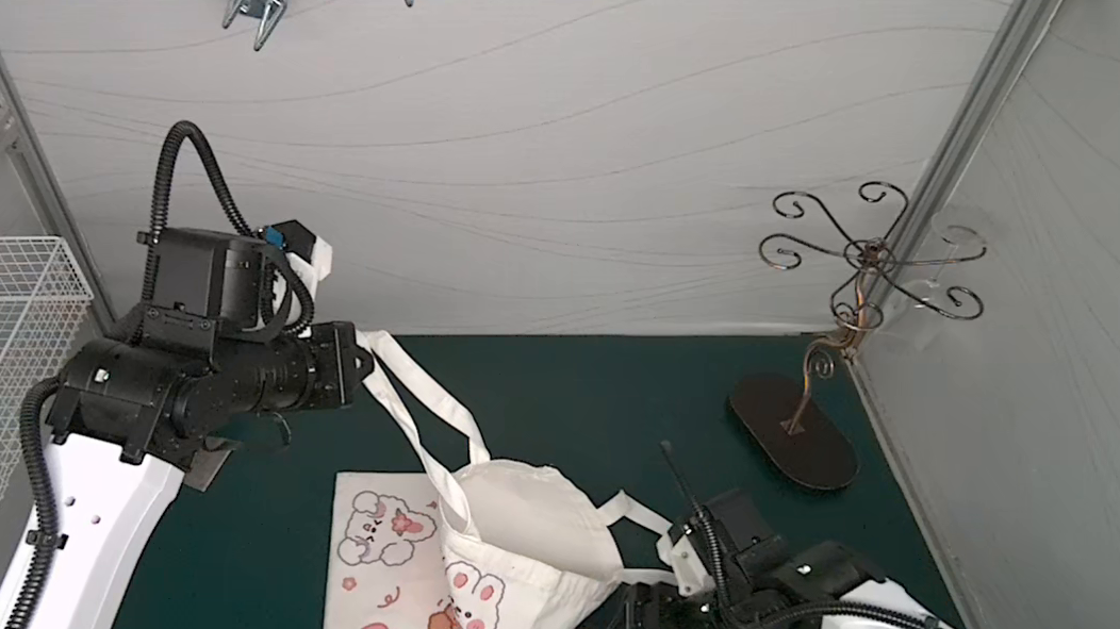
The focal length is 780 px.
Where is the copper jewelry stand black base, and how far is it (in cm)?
(769, 410), 111.4 cm
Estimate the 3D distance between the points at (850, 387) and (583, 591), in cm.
62.6
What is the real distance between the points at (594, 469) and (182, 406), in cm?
56.6
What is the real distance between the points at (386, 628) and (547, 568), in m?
0.23
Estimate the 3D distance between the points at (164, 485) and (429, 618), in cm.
52.7
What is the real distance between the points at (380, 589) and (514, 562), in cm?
22.4
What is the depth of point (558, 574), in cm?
81.7
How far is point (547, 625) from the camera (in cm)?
84.0
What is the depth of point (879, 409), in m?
1.22
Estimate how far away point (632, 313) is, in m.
1.25
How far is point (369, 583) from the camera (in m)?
0.96
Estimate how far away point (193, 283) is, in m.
0.49
